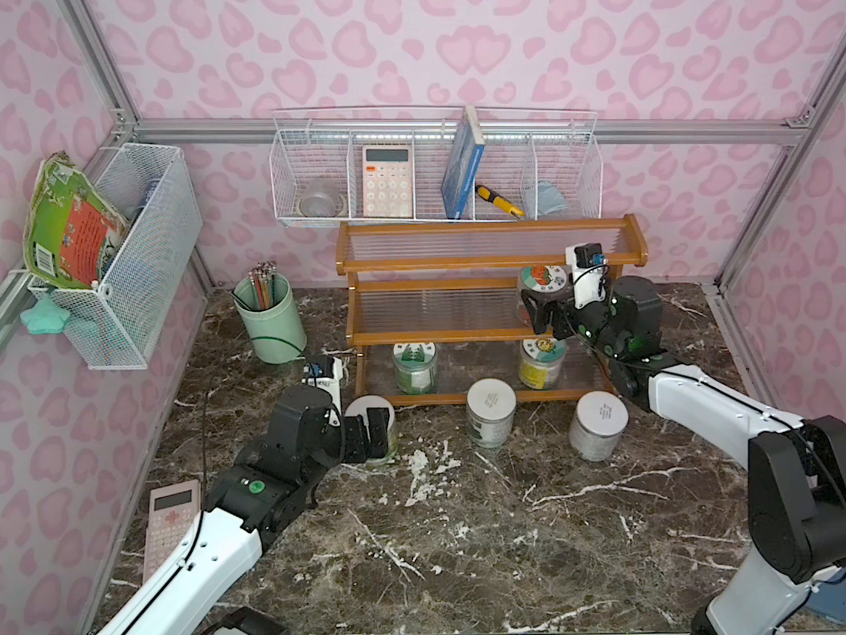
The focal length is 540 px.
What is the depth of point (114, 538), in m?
0.924
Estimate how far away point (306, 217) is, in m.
0.979
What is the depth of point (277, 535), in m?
0.568
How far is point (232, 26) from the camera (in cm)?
86.1
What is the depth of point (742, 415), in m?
0.550
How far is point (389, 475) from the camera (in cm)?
93.9
